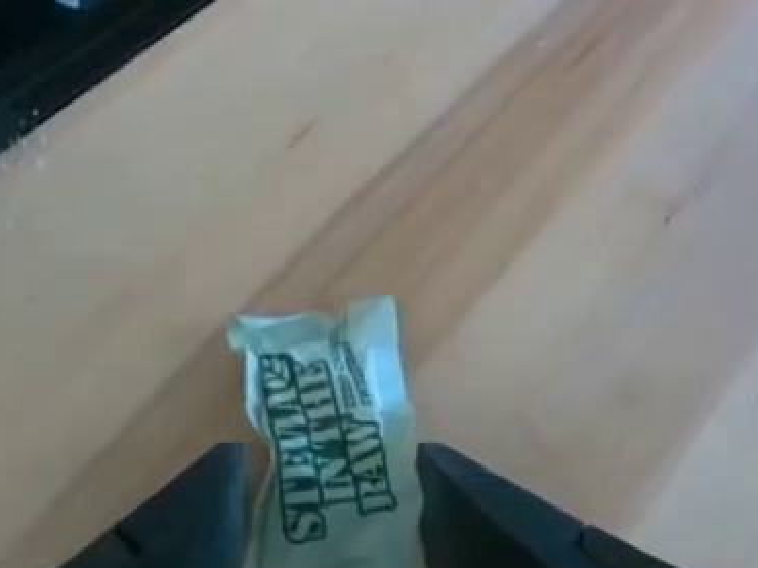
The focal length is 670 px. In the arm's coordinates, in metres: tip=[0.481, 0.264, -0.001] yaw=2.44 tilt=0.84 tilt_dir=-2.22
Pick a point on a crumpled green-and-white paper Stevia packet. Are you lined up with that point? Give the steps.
Crumpled green-and-white paper Stevia packet: at (326, 484)
Going straight down, the gripper lands at: (346, 479)
Gap right in the image ≈ -0.003 m
Gap up in the image ≈ -0.003 m
Image right, in the arm's axes = (cos(yaw), sin(yaw)) = (cos(2.44), sin(2.44)) = (-0.764, 0.645)
Image up, in the arm's axes = (-sin(yaw), cos(yaw)) = (-0.645, -0.764)
Move = gap right · image right + gap up · image up = -0.003 · (-0.764, 0.645) + (-0.003) · (-0.645, -0.764) = (0.004, 0.000) m
Target = tip + move = (0.481, 0.264) + (0.004, 0.000) = (0.485, 0.264) m
Length of the move = √(0.004² + 0.000²) = 0.004 m
Lined up (within 0.02 m)? 0.004 < 0.02, so yes
